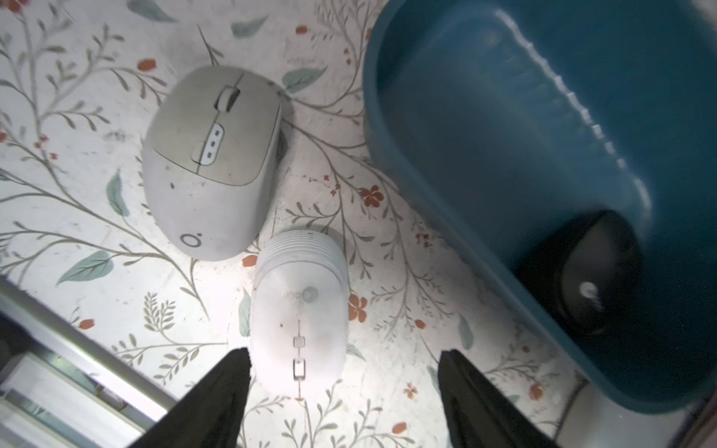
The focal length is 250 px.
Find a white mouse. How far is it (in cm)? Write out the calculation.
Location: (300, 302)
Endpoints: (251, 313), (347, 314)
Size in the image = sqrt((347 - 251)**2 + (314 - 313)**2) = 96 px
Real size ~ 5.7 cm
Depth = focal length * real size / size in the image = 250 * 5.7 / 96 = 14.8 cm
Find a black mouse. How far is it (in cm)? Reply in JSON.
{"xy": [581, 271], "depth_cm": 15.9}
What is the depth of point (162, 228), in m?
0.14
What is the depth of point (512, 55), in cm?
18.3
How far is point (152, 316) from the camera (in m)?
0.16
